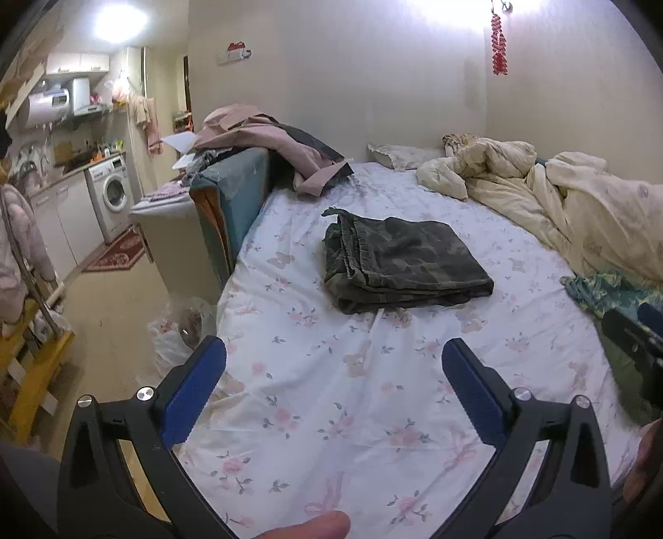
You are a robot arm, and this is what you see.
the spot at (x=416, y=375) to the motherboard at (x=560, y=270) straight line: No motherboard in this image
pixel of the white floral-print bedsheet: (x=331, y=414)
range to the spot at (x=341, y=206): 86 centimeters
